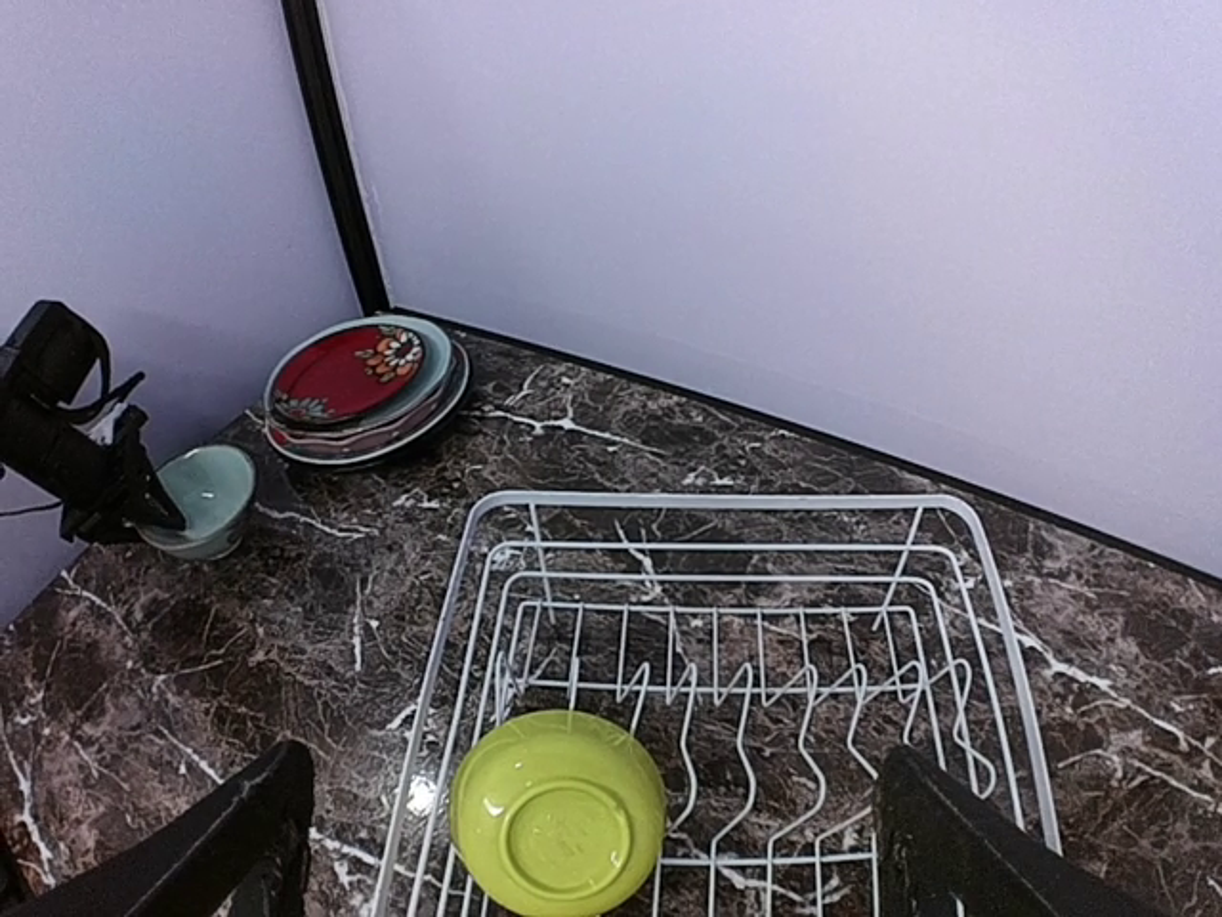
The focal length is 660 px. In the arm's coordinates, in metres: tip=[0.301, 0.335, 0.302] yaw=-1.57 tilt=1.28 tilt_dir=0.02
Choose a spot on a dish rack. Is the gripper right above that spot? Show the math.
Dish rack: pixel (774, 640)
Where the gripper would land: below the image
Gap right in the image: about 0.104 m
Gap up in the image: about 0.201 m
Image right, in the arm's axes = (cos(yaw), sin(yaw)) = (cos(-1.57), sin(-1.57)) = (0.001, -1.000)
Image up, in the arm's axes = (-sin(yaw), cos(yaw)) = (1.000, 0.001)
Move = gap right * image right + gap up * image up = 0.104 * (0.001, -1.000) + 0.201 * (1.000, 0.001) = (0.201, -0.104) m
Goal = tip + move = (0.301, 0.335) + (0.201, -0.104) = (0.502, 0.231) m
Distance to move = sqrt(0.201^2 + (-0.104)^2) = 0.226 m
Lined up (within 0.02 m)? 0.226 >= 0.02, so no
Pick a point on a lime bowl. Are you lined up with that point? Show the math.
Lime bowl: pixel (558, 797)
Where the gripper would land: below the image
Gap right in the image: about -0.029 m
Gap up in the image: about 0.061 m
Image right, in the arm's axes = (cos(yaw), sin(yaw)) = (cos(-1.57), sin(-1.57)) = (0.001, -1.000)
Image up, in the arm's axes = (-sin(yaw), cos(yaw)) = (1.000, 0.001)
Move = gap right * image right + gap up * image up = -0.029 * (0.001, -1.000) + 0.061 * (1.000, 0.001) = (0.061, 0.029) m
Goal = tip + move = (0.301, 0.335) + (0.061, 0.029) = (0.362, 0.364) m
Distance to move = sqrt(0.061^2 + 0.029^2) = 0.068 m
Lined up (within 0.02 m)? 0.068 >= 0.02, so no
